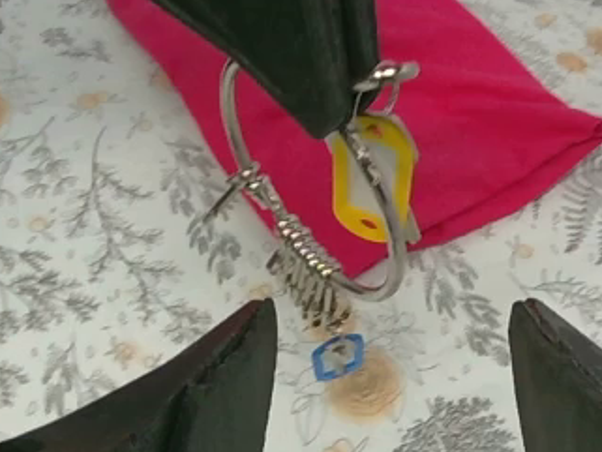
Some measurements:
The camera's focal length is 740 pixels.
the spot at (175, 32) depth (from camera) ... 49.1 cm
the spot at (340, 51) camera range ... 16.4 cm
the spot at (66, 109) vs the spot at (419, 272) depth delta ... 6.3 cm
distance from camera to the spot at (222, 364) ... 10.8 cm
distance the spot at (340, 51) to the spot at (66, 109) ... 35.1 cm
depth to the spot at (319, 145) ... 44.4 cm
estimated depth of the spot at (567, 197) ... 44.6 cm
